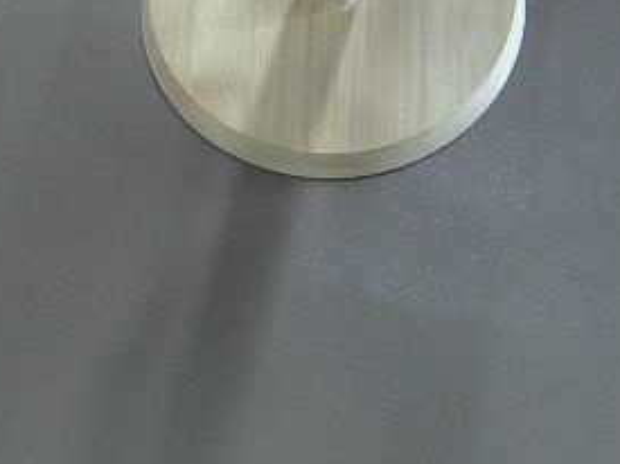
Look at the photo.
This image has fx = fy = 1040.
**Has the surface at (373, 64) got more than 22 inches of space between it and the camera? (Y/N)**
N

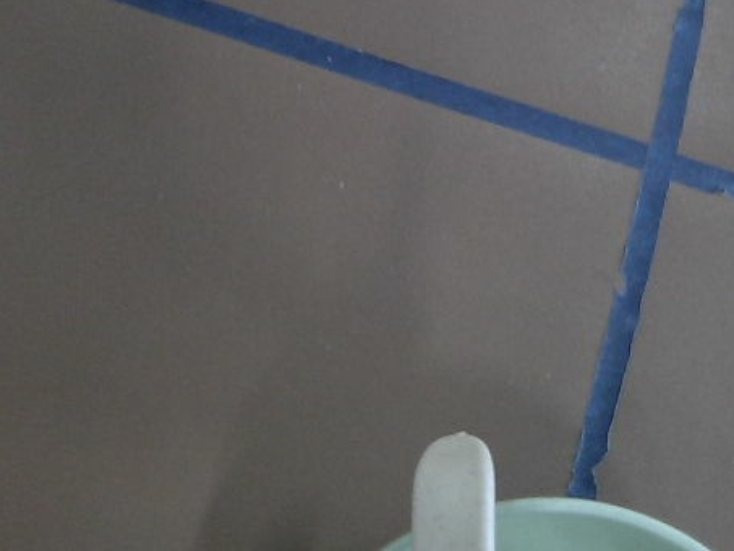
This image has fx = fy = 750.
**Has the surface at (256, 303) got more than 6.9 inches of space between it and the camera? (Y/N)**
Y

